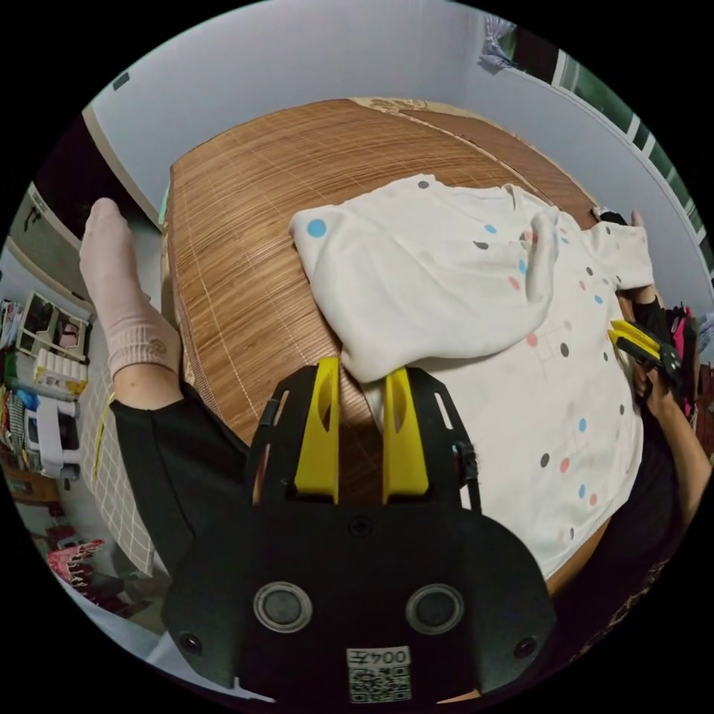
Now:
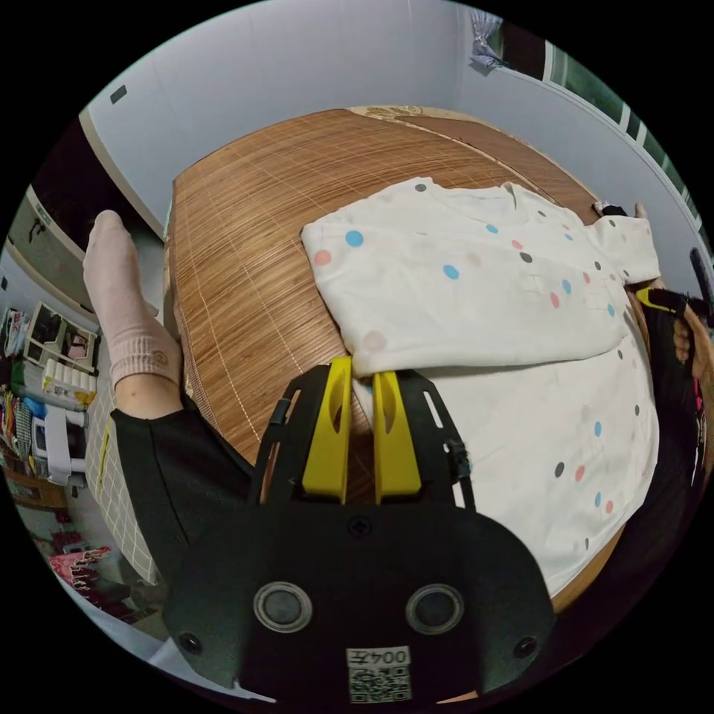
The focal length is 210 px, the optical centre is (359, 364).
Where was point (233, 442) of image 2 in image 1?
[237, 430]
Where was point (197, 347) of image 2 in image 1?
[199, 335]
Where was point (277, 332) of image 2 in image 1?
[281, 321]
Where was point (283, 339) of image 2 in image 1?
[287, 328]
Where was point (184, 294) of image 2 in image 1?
[185, 282]
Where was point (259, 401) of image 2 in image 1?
[263, 388]
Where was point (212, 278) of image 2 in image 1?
[213, 266]
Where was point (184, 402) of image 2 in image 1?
[184, 391]
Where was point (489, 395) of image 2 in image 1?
[482, 387]
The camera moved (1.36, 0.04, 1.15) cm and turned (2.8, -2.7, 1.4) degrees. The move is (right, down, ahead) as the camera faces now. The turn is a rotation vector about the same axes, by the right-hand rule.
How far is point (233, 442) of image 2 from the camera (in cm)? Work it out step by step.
Same point in image 1: (237, 430)
Lens distortion: too large to triangulate
Depth by eye ≈ 21.0 cm
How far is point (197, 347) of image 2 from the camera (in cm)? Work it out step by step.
Same point in image 1: (199, 335)
Lens distortion: too large to triangulate
Depth by eye ≈ 24.6 cm
